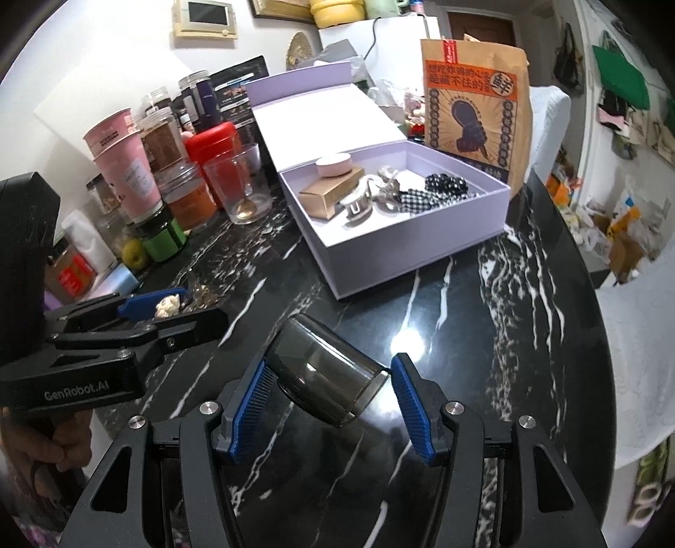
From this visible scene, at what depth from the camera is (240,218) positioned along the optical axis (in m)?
0.367

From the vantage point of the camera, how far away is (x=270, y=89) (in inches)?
15.40

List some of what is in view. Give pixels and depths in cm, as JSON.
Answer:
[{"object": "gold carton", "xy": [331, 195], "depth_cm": 31.4}, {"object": "smoky grey translucent cup", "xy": [325, 374], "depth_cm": 9.0}, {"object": "pink round tin", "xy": [335, 165], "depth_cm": 32.1}]

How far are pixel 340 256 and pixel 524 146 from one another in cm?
30.7

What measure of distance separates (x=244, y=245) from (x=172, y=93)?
433mm

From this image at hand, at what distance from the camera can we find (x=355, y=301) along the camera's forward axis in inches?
9.10

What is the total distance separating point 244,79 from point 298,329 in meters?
0.545

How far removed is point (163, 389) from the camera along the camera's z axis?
19.6cm

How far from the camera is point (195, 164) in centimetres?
35.0

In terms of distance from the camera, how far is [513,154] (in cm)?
24.8

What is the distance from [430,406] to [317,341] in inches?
1.90

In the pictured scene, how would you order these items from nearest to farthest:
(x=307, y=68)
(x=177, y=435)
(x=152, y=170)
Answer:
(x=177, y=435) < (x=152, y=170) < (x=307, y=68)

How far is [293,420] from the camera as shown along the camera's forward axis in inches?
6.49

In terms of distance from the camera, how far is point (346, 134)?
37.2cm

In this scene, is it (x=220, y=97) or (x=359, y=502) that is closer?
(x=359, y=502)

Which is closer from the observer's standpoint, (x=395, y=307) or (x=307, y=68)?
(x=395, y=307)

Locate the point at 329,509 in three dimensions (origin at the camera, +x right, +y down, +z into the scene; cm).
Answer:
(-0.2, 13.7, 11.6)

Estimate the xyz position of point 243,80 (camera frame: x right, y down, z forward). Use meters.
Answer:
(-0.180, -0.420, 0.380)
